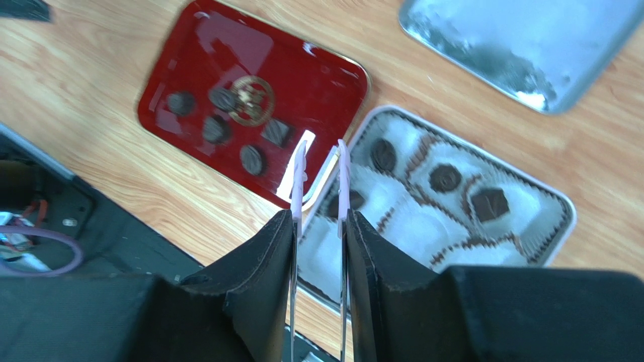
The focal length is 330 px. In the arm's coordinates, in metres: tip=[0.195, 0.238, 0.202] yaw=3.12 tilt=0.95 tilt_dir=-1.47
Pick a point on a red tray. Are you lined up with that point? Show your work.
Red tray: pixel (224, 47)
Where the gripper would land if lowered straight down: (352, 207)
Offset right in the picture ≈ -0.141 m
Offset up in the picture ≈ 0.183 m
Picture right, in the arm's axes = (cos(yaw), sin(yaw)) = (cos(3.12), sin(3.12)) = (-1.000, 0.022)
Picture up, in the arm's axes = (-sin(yaw), cos(yaw)) = (-0.022, -1.000)
Move = offset right × picture right + offset up × picture up = -0.141 × (-1.000, 0.022) + 0.183 × (-0.022, -1.000) = (0.137, -0.186) m
New position = tip + move = (0.195, 0.238) + (0.137, -0.186) = (0.332, 0.052) m
Length of the move = √(0.137² + (-0.186)²) = 0.231 m
Lined up (within 0.02 m)? 0.231 ≥ 0.02, so no
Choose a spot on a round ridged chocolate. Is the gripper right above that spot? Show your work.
Round ridged chocolate: pixel (251, 156)
Where the gripper would land if lowered straight down: (352, 207)
Offset right in the picture ≈ -0.104 m
Offset up in the picture ≈ 0.055 m
Picture right, in the arm's axes = (cos(yaw), sin(yaw)) = (cos(3.12), sin(3.12)) = (-1.000, 0.022)
Picture up, in the arm's axes = (-sin(yaw), cos(yaw)) = (-0.022, -1.000)
Move = offset right × picture right + offset up × picture up = -0.104 × (-1.000, 0.022) + 0.055 × (-0.022, -1.000) = (0.103, -0.057) m
New position = tip + move = (0.195, 0.238) + (0.103, -0.057) = (0.298, 0.181) m
Length of the move = √(0.103² + (-0.057)²) = 0.118 m
Lined up (within 0.02 m)? 0.118 ≥ 0.02, so no
